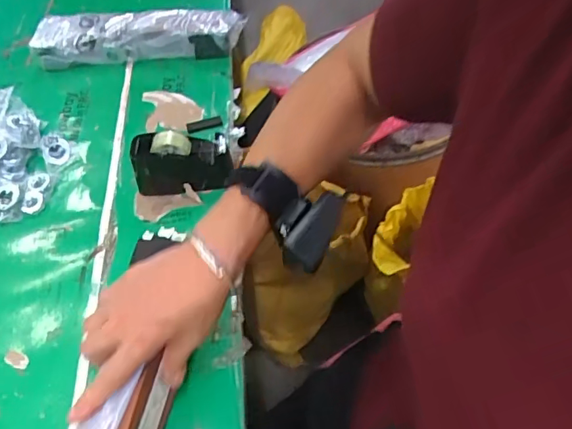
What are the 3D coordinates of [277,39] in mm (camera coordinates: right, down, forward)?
(-22, -394, 1152)

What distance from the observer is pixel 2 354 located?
0.495m

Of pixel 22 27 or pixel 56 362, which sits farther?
pixel 22 27

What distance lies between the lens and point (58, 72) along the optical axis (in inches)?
29.24

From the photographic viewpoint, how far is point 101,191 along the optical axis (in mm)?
615

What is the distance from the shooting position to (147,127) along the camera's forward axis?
0.657 m

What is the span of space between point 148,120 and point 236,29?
183 mm

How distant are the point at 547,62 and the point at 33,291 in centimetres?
51.9

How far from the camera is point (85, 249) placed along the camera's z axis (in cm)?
55.7

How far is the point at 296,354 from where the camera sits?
1090 mm

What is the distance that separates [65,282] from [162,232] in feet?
0.523

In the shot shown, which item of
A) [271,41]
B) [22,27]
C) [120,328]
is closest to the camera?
[120,328]

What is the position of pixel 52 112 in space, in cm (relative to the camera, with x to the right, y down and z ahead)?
(-32.9, -14.4, 68.6)

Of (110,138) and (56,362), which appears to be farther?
(110,138)

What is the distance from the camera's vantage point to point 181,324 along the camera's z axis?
1.279 feet

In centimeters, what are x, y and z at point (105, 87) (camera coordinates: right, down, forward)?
(-26.6, -18.7, 72.7)

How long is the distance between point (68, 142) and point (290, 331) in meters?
0.602

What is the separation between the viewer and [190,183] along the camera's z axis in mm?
588

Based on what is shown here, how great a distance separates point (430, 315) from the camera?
10.67 inches

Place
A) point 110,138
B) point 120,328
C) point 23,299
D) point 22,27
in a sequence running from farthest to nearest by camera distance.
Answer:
1. point 22,27
2. point 110,138
3. point 23,299
4. point 120,328

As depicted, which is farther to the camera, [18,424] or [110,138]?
[110,138]

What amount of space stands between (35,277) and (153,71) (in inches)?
13.49

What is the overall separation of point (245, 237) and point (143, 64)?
441 mm
